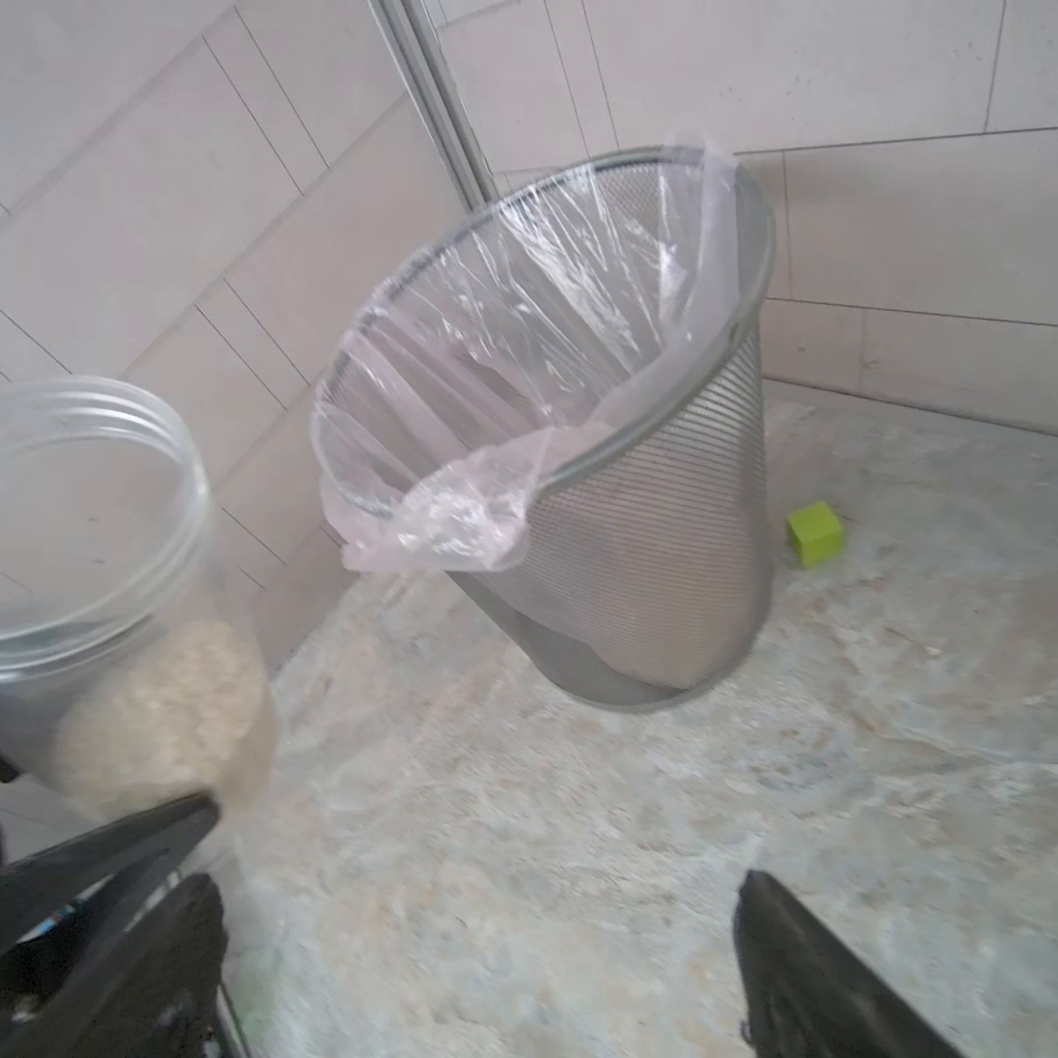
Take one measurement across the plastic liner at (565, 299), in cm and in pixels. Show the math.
Actual size ≈ 26.8 cm
Edges: (345, 539), (702, 150)
Apparent size = √((702 − 345)² + (539 − 150)²) = 528 px
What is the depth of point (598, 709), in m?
0.492
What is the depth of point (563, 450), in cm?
25.0
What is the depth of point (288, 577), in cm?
74.6
